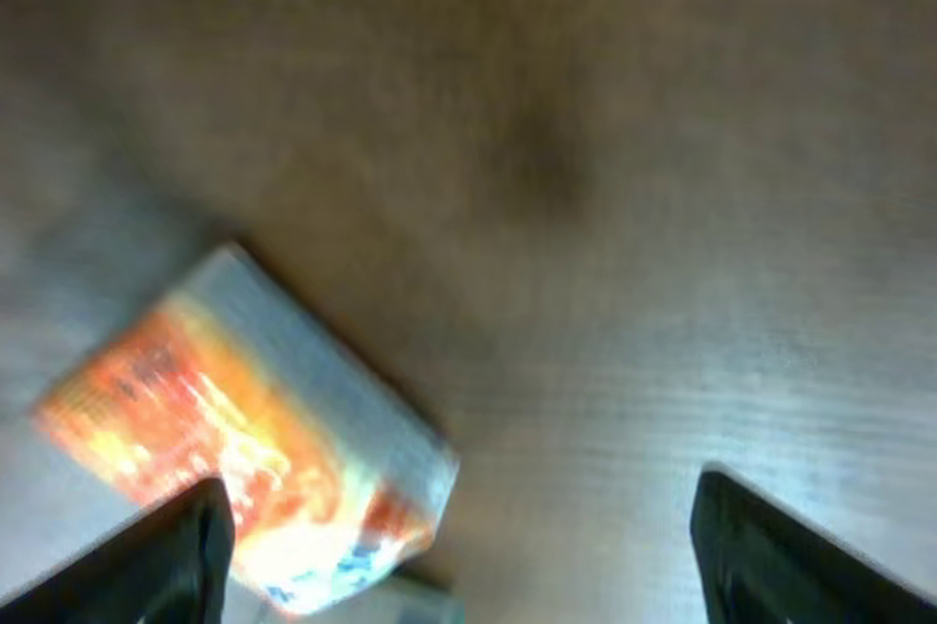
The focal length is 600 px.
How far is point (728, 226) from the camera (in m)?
0.12
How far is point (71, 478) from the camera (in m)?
0.17
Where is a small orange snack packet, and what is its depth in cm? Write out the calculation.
Position in the image: (224, 393)
Endpoints: (130, 328), (388, 572)
Span in pixels = sqrt((388 - 130)^2 + (572 - 328)^2) = 355 px
Real span ≈ 8.6 cm
Depth = focal length * real span / span in pixels = 600 * 8.6 / 355 = 14.5 cm
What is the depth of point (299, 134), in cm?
11.6
